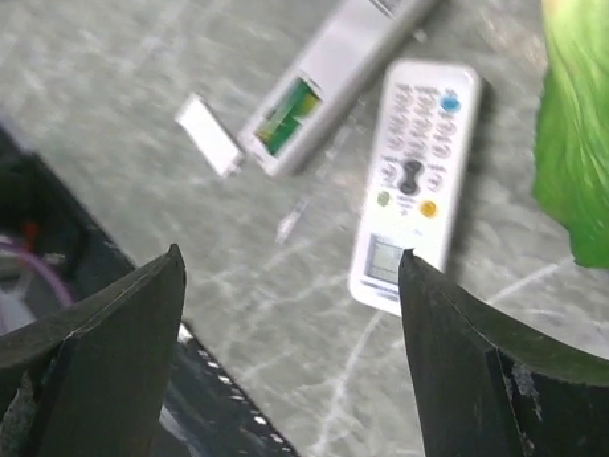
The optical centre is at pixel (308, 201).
Query: In cm, what is the displacement from the camera's optical center to the white remote control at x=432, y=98? Use the axes x right, y down, z forward.
Result: (6.2, -5.1, 26.0)
